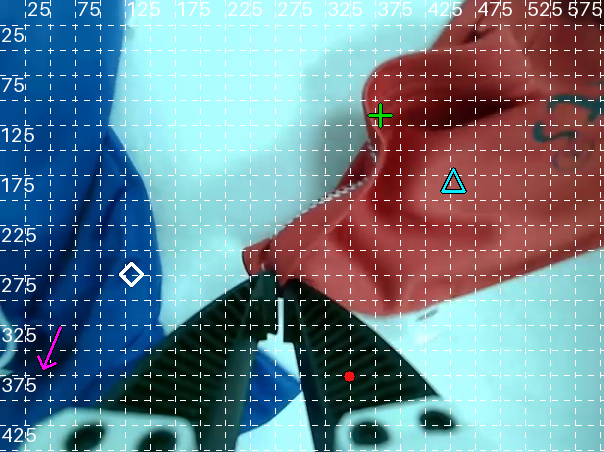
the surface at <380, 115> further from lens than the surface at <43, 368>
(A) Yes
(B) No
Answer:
B
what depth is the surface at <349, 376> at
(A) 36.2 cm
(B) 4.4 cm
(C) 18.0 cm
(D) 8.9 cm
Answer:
D
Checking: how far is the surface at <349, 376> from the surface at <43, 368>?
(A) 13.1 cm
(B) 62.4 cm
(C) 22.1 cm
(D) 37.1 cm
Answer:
A
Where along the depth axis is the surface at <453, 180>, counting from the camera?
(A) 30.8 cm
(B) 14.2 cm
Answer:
B
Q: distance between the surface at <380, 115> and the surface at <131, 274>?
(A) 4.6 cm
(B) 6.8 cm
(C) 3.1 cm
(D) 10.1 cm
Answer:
D
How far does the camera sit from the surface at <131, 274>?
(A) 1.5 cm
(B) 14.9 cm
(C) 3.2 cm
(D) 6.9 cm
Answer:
B
